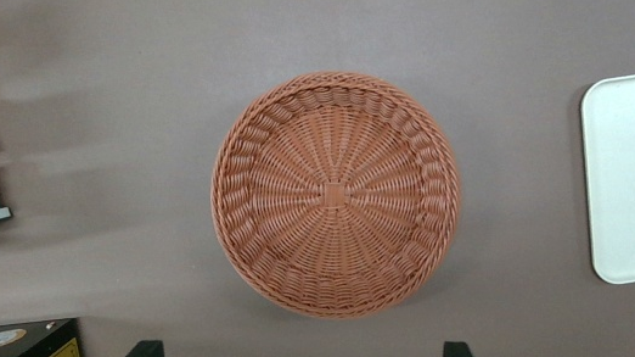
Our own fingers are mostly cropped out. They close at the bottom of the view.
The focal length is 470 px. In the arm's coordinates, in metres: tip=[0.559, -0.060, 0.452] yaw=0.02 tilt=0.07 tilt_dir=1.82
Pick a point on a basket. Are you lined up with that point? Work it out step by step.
Basket: pixel (336, 195)
Where the gripper would land: (336, 203)
Offset right in the image ≈ 0.000 m
Offset up in the image ≈ 0.010 m
Image right, in the arm's axes = (cos(yaw), sin(yaw)) = (cos(0.02), sin(0.02)) = (1.000, 0.020)
Image up, in the arm's axes = (-sin(yaw), cos(yaw)) = (-0.020, 1.000)
Move = offset right · image right + offset up · image up = 0.000 · (1.000, 0.020) + 0.010 · (-0.020, 1.000) = (0.000, 0.010) m
Target = tip + move = (0.559, -0.060) + (0.000, 0.010) = (0.559, -0.050) m
Distance to move = √(0.000² + 0.010²) = 0.010 m
Lined up (within 0.02 m)? 0.010 < 0.02, so yes
